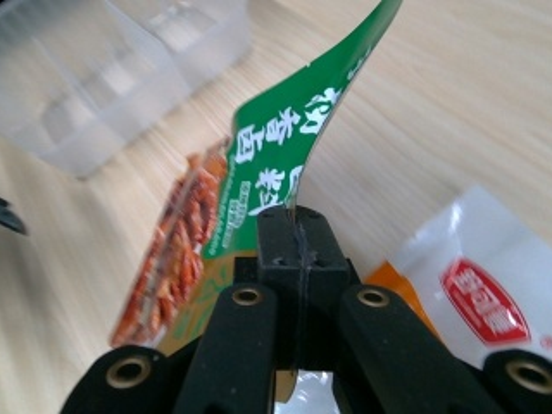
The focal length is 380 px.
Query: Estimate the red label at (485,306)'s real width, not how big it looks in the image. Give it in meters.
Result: 0.021 m.
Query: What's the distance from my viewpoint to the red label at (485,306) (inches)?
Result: 6.5 in.
